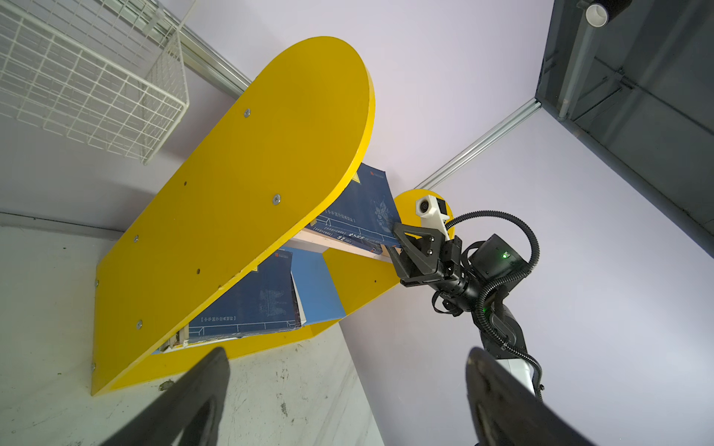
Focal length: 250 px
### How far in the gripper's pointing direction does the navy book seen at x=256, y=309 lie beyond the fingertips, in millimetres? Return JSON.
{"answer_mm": 232}

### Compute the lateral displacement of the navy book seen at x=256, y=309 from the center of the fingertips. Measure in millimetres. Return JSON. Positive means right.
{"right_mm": -143}

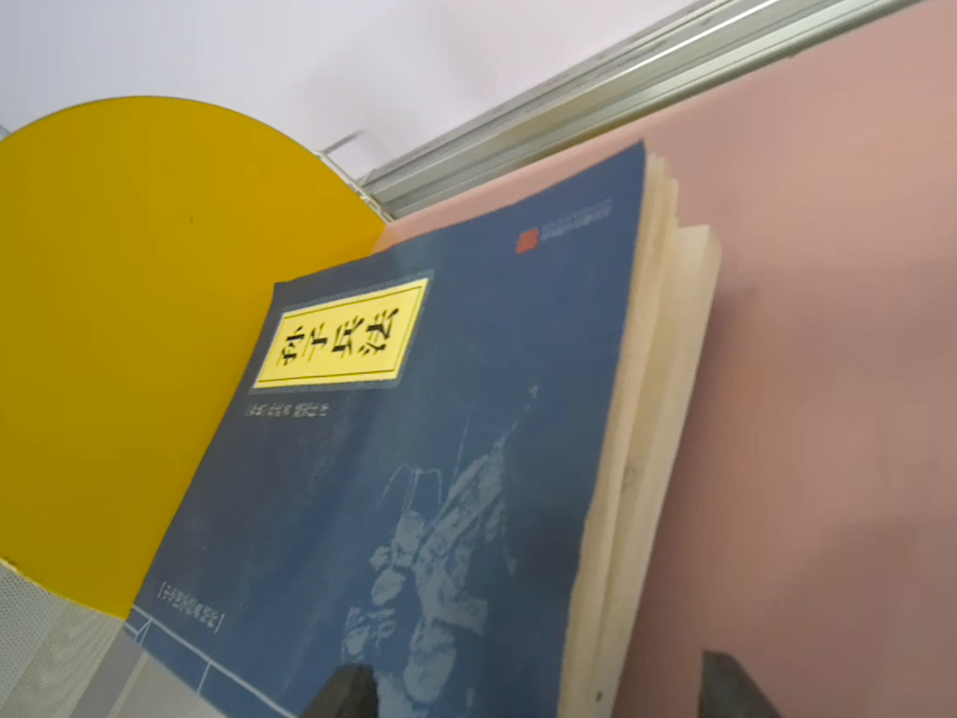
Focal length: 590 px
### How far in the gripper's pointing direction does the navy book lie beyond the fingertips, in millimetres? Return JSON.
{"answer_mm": 51}

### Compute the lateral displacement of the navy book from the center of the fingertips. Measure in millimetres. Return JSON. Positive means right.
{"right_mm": -37}

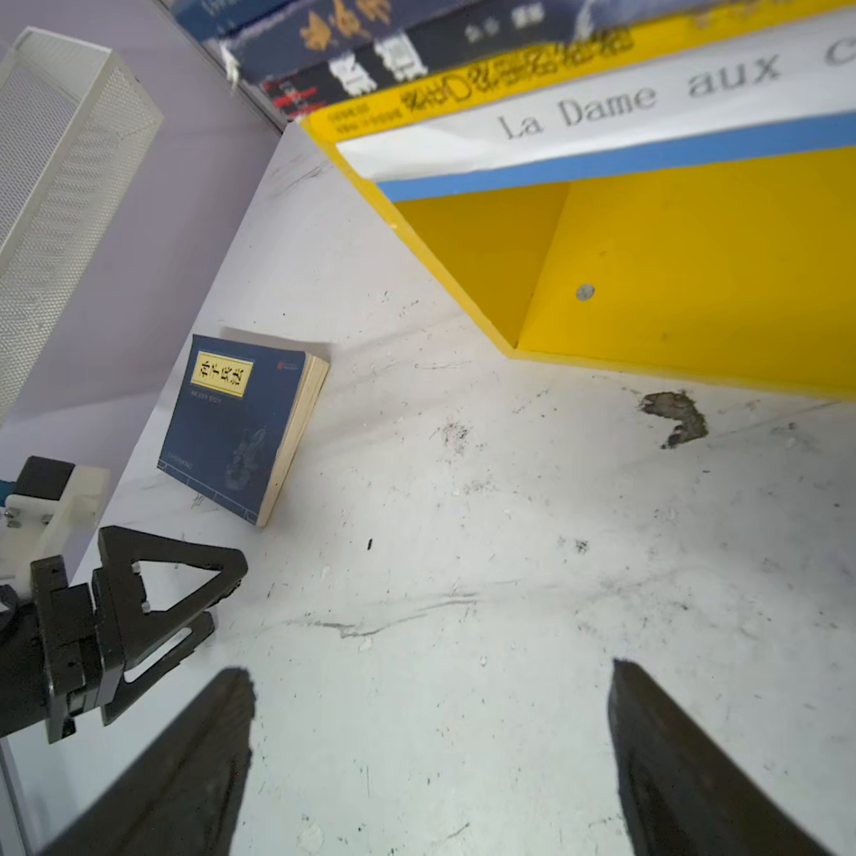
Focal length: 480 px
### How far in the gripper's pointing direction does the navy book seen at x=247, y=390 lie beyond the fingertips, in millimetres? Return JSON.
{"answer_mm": 320}

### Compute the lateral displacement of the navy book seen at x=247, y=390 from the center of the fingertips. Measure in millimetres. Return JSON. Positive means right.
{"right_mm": -147}

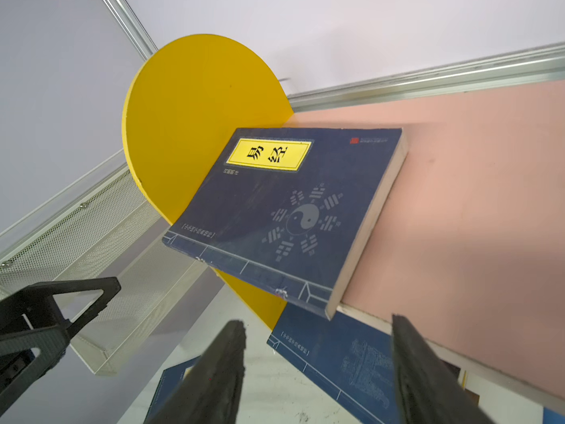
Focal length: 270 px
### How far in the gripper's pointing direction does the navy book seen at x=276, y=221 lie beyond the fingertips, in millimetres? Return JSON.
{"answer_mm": 97}

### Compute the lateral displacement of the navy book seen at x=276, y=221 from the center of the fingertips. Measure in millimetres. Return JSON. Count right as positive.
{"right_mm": -24}

